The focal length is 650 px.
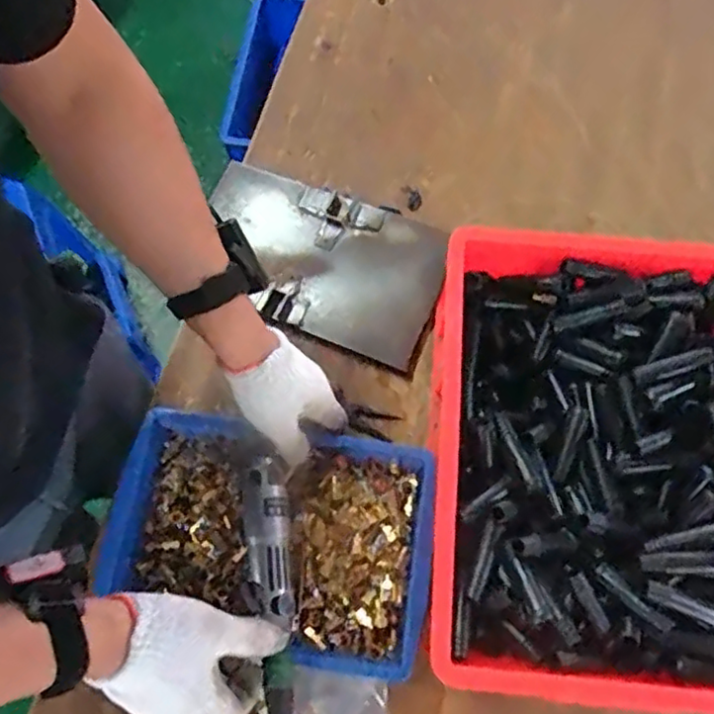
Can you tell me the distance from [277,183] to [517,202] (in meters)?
0.297

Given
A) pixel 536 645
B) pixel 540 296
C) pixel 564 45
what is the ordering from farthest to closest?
pixel 564 45 > pixel 540 296 > pixel 536 645

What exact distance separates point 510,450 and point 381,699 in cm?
25.2

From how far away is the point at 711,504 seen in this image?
1.853ft

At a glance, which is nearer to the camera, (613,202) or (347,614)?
(347,614)

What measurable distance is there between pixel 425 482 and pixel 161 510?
0.261m

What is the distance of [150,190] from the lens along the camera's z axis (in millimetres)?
500

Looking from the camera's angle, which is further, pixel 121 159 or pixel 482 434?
pixel 482 434

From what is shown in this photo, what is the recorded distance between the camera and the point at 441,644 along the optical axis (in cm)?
52.6

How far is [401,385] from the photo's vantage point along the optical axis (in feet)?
2.434

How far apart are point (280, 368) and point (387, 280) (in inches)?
9.35

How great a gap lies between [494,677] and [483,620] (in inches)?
2.34

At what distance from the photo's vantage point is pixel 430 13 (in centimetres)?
90.8

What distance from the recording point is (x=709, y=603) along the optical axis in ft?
1.758

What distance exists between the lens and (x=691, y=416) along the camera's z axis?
1.965 ft

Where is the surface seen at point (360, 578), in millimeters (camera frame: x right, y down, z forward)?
(3, 202, 599)

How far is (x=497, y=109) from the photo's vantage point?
854 millimetres

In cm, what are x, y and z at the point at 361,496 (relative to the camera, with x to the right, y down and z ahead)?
(0.4, 13.3, 62.3)

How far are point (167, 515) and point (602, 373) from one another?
1.496 ft

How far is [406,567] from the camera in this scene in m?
0.609

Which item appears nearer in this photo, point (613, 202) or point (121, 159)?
point (121, 159)

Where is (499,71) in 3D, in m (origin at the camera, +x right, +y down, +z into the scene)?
(0.192, -0.383, 0.880)

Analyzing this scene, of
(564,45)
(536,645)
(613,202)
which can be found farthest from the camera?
(564,45)
